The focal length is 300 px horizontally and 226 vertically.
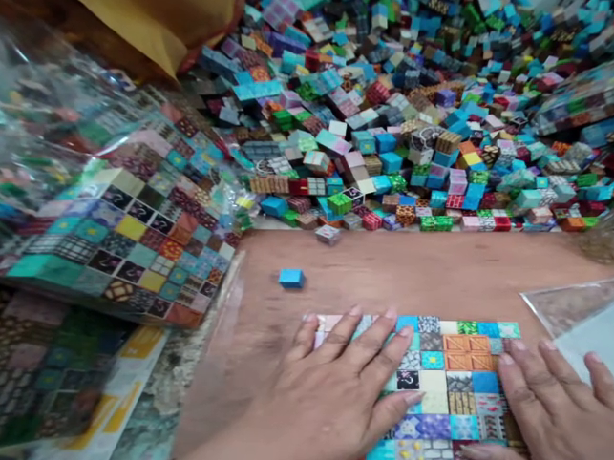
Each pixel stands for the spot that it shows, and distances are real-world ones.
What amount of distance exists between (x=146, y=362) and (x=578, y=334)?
0.420m

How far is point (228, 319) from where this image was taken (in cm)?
32.1

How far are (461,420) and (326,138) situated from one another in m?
0.398

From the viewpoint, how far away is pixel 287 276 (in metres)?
0.328

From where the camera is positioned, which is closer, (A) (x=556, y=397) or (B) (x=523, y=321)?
(A) (x=556, y=397)

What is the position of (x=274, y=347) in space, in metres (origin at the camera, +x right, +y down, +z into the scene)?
(-0.030, 0.146, 0.282)

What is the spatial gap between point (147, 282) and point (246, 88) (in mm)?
342

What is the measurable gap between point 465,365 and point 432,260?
0.163m

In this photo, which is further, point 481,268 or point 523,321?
point 481,268

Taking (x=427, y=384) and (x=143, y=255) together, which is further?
(x=143, y=255)

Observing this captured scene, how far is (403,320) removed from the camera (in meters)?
0.244

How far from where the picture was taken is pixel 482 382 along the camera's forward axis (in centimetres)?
18.8

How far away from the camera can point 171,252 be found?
1.014 ft

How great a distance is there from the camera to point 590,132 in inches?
14.61

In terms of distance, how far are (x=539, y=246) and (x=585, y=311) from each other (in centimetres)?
11.8

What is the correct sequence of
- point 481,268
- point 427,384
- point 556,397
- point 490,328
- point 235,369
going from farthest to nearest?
point 481,268 → point 235,369 → point 490,328 → point 427,384 → point 556,397

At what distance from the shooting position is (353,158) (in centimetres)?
37.2

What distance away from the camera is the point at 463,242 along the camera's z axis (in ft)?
1.144

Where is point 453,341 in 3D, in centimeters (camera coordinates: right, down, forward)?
(12.2, 12.4, 22.0)

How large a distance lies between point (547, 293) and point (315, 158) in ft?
1.076

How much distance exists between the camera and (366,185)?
1.227 ft

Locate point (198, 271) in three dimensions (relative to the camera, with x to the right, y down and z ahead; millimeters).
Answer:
(-100, 58, 335)

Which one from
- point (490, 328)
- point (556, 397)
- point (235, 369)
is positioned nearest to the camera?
point (556, 397)
